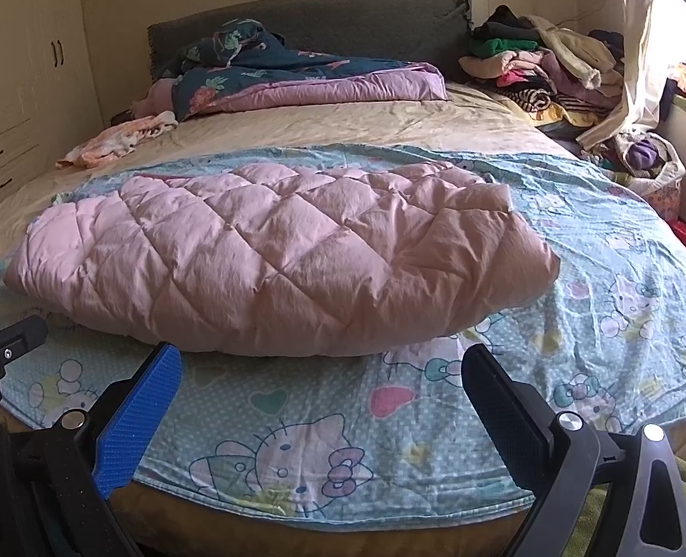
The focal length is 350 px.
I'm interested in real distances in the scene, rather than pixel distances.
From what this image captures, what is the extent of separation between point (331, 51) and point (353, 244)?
6.636 ft

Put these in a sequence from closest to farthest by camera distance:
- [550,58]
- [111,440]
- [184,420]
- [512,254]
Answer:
[111,440]
[512,254]
[184,420]
[550,58]

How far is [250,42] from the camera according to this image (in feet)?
4.519

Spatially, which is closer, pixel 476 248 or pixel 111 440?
pixel 111 440

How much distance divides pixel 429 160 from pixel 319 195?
1.373 feet

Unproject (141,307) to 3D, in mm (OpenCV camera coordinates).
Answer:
(-171, 28, 262)

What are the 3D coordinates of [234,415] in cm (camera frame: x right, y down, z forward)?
(-8.8, 11.5, 26.2)

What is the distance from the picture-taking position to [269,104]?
128.5 cm

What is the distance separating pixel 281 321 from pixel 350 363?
0.272 feet

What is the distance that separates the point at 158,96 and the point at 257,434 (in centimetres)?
177.4

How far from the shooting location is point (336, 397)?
0.902ft

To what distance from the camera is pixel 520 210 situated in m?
0.494

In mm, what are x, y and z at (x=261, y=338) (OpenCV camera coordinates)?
(-61, 47, 260)

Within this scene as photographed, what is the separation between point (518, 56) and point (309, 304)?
1801mm

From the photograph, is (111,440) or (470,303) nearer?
(111,440)

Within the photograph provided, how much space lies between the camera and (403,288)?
0.776ft

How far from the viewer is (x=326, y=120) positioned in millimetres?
1023

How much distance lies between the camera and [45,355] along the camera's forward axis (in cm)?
28.9

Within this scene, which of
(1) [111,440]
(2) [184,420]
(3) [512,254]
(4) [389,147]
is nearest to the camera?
(1) [111,440]

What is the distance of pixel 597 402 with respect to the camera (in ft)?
0.758

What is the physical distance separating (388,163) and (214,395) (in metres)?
0.571

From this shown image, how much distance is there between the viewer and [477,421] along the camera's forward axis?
24.8 cm

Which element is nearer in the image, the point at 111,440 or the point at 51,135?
the point at 111,440
